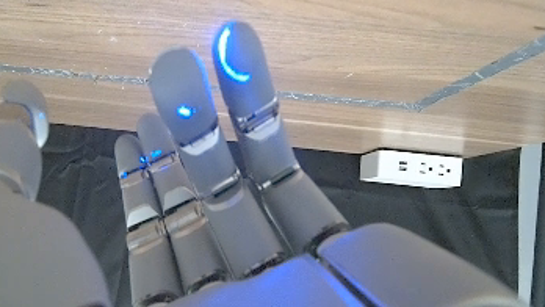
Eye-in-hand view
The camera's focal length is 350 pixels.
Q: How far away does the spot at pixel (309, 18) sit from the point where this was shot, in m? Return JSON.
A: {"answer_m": 0.258}
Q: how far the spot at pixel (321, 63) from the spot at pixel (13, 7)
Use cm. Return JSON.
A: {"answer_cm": 24.7}
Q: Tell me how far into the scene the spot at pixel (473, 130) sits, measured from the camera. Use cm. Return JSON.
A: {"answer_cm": 50.3}
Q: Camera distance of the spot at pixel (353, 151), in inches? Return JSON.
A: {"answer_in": 26.1}
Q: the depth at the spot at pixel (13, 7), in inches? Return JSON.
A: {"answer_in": 9.5}
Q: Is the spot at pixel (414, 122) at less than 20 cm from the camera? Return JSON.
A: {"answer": false}
